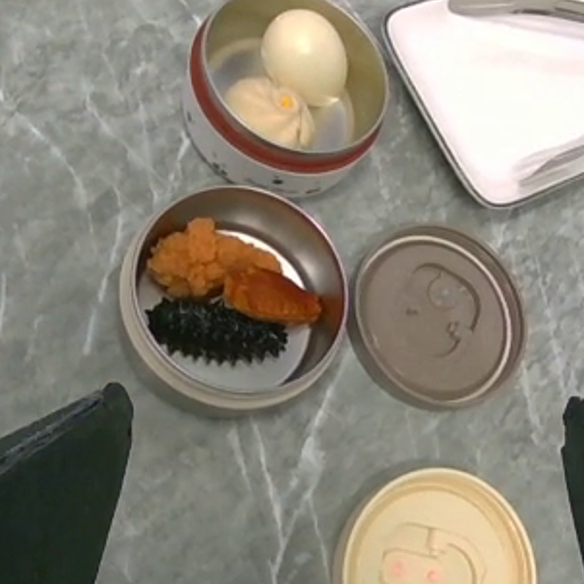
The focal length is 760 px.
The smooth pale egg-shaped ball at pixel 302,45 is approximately 54 millimetres in width.
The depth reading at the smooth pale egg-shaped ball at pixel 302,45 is 438 millimetres.
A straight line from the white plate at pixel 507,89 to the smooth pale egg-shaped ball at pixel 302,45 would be 174 millimetres long.
